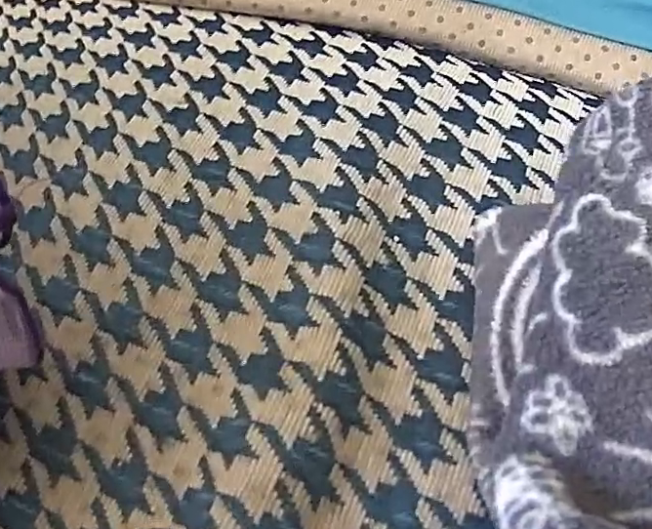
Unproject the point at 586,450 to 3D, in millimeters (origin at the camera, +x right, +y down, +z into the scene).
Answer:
(50, 35, 131)

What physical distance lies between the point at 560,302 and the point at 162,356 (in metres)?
0.11

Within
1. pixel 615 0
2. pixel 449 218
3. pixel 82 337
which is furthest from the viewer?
pixel 615 0

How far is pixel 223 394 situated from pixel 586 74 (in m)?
0.21

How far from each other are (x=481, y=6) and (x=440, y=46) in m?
0.03

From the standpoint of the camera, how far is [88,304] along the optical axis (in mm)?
219

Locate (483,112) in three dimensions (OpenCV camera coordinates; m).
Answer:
(0.060, -0.061, 0.278)

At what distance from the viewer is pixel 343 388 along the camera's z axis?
0.19m

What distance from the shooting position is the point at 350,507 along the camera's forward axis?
0.18m

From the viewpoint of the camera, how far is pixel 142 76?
293 mm

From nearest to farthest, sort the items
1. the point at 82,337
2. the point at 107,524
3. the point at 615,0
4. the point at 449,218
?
the point at 107,524 < the point at 82,337 < the point at 449,218 < the point at 615,0

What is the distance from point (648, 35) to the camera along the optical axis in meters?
0.29

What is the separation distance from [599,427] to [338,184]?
134 millimetres

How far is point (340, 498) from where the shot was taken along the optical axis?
0.18 m

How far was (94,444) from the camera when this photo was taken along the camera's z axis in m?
0.19

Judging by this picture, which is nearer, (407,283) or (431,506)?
(431,506)

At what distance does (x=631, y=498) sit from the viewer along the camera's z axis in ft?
0.40

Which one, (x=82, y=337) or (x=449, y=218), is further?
(x=449, y=218)

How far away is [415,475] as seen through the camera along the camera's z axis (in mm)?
182

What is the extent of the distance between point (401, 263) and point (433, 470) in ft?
0.23

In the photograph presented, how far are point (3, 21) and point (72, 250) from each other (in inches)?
7.01

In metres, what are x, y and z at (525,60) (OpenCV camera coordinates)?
(0.083, -0.090, 0.299)
